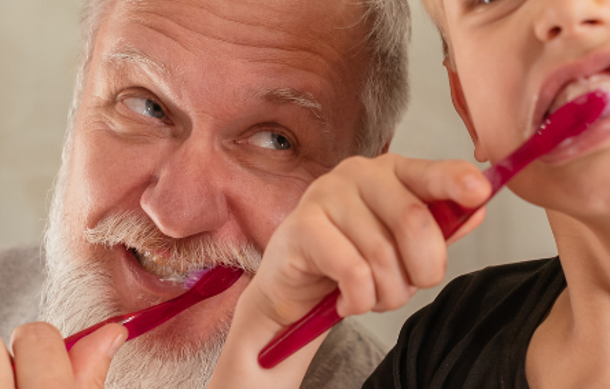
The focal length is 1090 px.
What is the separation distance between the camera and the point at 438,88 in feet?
4.38

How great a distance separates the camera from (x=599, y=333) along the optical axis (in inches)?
22.0

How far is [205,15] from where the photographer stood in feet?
2.79

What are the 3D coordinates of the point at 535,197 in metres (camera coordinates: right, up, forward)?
(0.11, 0.00, 0.49)

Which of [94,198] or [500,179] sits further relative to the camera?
[94,198]

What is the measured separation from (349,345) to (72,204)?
0.86 feet

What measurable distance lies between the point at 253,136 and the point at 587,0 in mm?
431

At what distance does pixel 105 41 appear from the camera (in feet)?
3.04

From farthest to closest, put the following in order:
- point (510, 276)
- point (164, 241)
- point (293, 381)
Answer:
point (164, 241) → point (510, 276) → point (293, 381)

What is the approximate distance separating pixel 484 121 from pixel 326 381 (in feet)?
1.34

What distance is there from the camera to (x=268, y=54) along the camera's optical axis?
83 cm

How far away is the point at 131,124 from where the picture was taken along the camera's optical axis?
0.88 m

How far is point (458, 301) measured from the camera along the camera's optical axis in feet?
2.25

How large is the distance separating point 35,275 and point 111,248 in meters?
0.23

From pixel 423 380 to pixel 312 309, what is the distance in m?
0.15

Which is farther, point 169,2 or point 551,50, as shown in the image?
point 169,2

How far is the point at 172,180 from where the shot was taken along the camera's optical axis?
83cm

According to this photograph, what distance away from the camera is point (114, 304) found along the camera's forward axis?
2.91ft

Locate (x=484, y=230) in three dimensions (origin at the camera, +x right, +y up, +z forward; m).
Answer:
(0.23, -0.05, 1.37)

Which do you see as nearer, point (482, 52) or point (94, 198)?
point (482, 52)

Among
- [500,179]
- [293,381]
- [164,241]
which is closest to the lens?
[500,179]

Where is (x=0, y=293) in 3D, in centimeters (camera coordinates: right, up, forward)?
(-30, -10, 108)

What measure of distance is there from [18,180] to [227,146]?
0.81 meters
